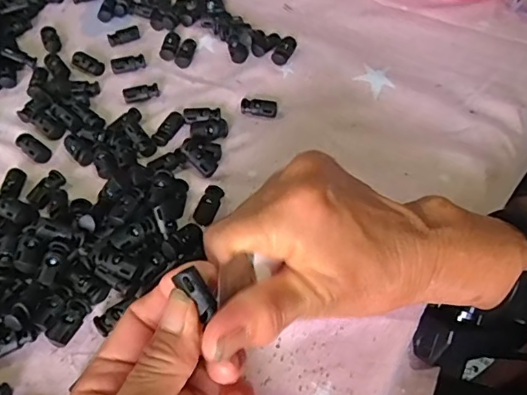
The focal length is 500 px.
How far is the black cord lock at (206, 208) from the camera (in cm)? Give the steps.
Edge pixels: (217, 186), (199, 226)
Physical size ≈ 2.9 cm
Size in the image = √((217 - 199)² + (226 - 186)²) = 44 px
Distance from the camera = focal length · physical size / size in the image = 500 · 2.9 / 44 = 33.0 cm
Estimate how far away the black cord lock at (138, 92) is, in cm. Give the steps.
Edge pixels: (123, 98), (159, 89)
Physical size ≈ 2.9 cm
Size in the image = √((159 - 123)² + (98 - 89)²) = 37 px
Distance from the camera = focal length · physical size / size in the image = 500 · 2.9 / 37 = 39.2 cm
